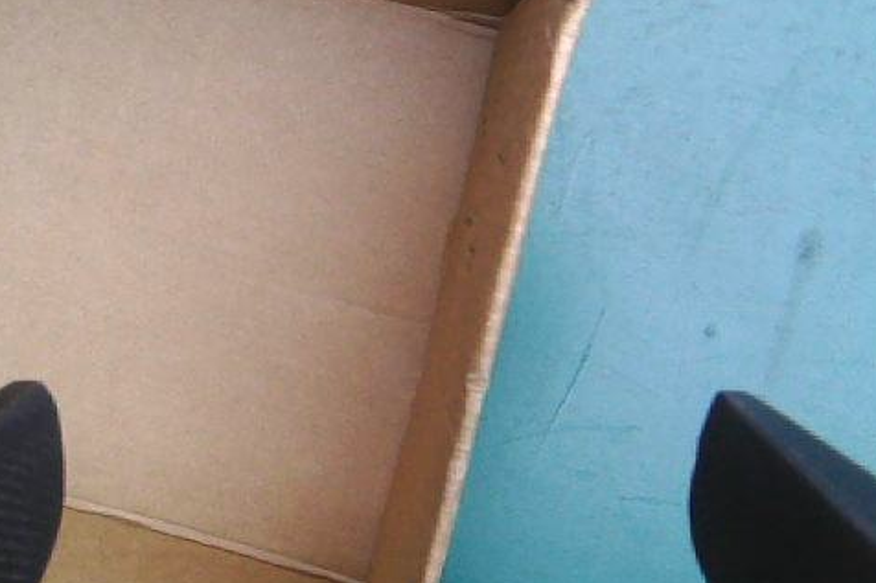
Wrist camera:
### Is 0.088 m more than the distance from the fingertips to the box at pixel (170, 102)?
No

